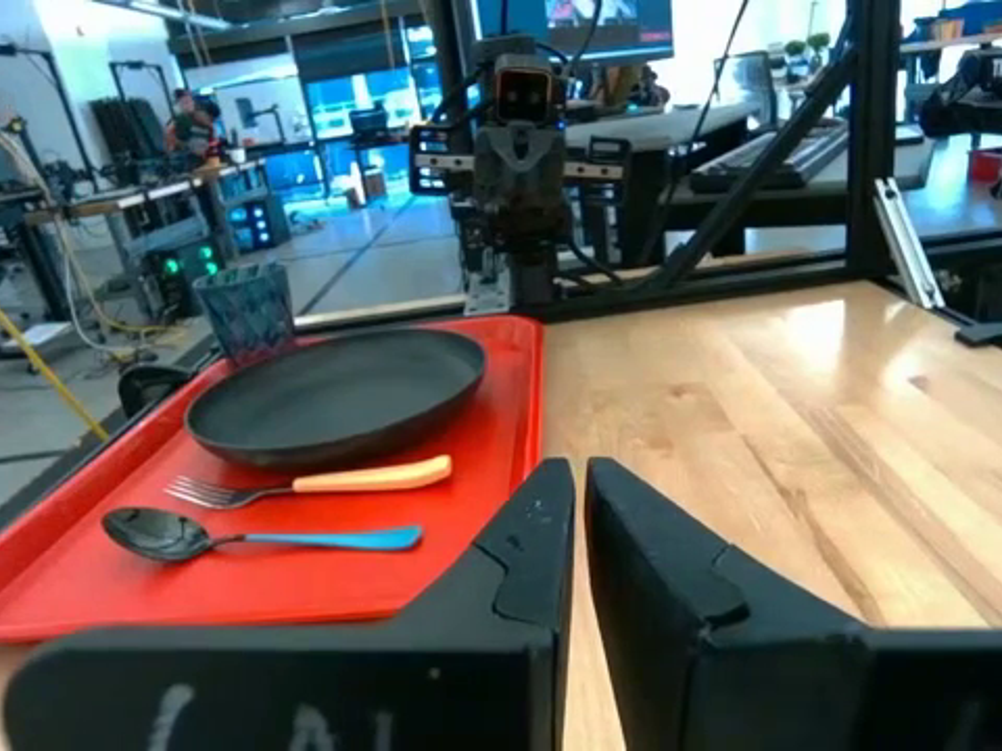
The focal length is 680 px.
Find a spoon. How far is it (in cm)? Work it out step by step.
Position in the image: (155, 533)
Opposite edges: (104, 531), (383, 550)
Span in pixels = sqrt((383 - 104)^2 + (550 - 531)^2) = 280 px
Actual span ≈ 17.5 cm
Distance from the camera = focal length * actual span / span in pixels = 680 * 17.5 / 280 = 42.5 cm
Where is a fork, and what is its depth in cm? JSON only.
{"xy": [422, 472], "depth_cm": 46.0}
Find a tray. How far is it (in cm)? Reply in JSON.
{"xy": [46, 585], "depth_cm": 42.4}
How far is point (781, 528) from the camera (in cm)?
37.1
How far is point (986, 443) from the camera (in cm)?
41.3
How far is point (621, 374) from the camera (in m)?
0.603
